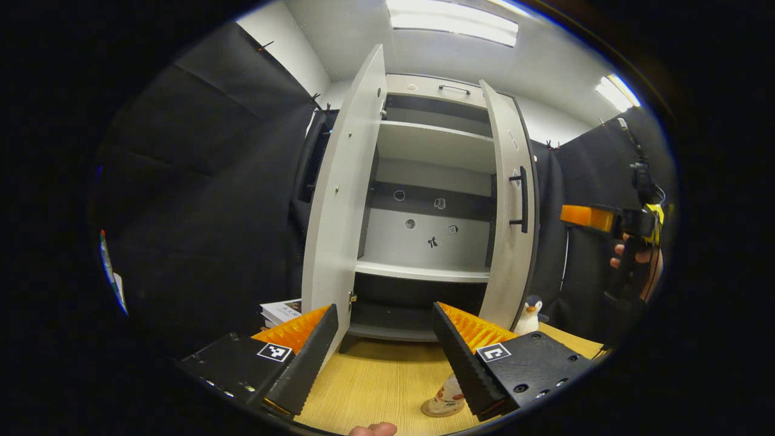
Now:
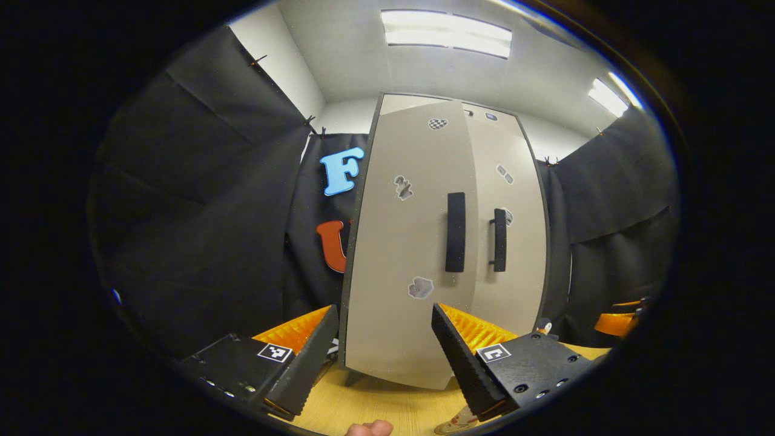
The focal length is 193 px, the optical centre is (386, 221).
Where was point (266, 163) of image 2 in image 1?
[273, 138]
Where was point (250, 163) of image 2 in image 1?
[258, 138]
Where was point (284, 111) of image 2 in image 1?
[290, 90]
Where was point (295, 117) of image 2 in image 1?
[301, 95]
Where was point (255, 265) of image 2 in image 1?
[261, 233]
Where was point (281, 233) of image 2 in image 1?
[286, 203]
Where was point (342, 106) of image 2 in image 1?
[347, 85]
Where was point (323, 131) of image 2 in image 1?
[328, 107]
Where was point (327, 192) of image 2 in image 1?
hidden
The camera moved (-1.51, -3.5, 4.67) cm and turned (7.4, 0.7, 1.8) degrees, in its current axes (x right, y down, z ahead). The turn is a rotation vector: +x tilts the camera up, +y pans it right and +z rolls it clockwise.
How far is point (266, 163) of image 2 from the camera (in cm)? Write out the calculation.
Same point in image 1: (273, 138)
Lens distortion: too large to triangulate
Depth by eye: about 67.0 cm
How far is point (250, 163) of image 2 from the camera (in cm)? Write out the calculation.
Same point in image 1: (258, 138)
Lens distortion: too large to triangulate
Depth by eye: about 58.4 cm
